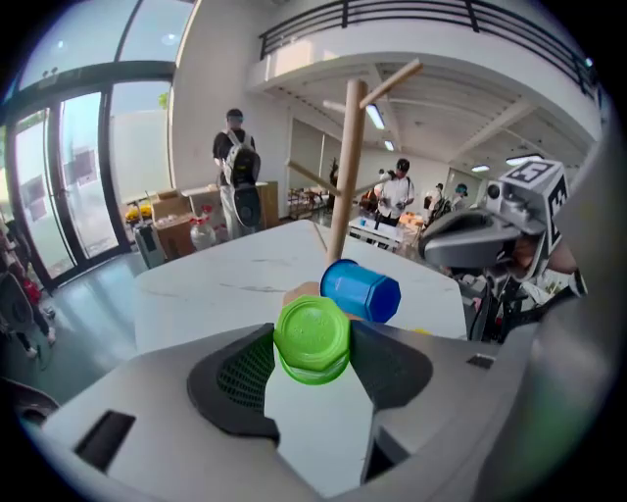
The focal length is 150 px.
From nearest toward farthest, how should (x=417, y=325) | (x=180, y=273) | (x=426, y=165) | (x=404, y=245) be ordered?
(x=417, y=325), (x=180, y=273), (x=404, y=245), (x=426, y=165)

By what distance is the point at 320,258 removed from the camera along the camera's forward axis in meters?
0.456

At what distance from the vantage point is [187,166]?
161.8cm

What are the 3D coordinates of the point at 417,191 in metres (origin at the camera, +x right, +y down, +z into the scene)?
(4.019, -2.097, 4.586)

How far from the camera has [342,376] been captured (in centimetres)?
17.5

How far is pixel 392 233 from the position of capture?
1552mm

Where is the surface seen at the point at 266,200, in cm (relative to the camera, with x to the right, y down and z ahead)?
(-92.1, -102.4, 303.7)

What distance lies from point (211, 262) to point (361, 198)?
20.683 ft

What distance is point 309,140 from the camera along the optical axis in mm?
3565

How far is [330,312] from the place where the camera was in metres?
0.088

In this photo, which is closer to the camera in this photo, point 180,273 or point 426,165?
point 180,273

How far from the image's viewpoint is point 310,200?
432.3cm

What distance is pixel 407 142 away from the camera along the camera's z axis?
387.8cm

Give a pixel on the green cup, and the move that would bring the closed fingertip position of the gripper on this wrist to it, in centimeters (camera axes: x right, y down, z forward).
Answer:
(312, 340), offset (-0.7, 0.3, -2.9)

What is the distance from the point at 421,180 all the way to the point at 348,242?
5.980m

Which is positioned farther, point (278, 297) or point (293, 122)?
point (293, 122)

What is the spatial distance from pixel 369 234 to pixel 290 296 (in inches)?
58.23

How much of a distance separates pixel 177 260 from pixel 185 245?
147.7 cm
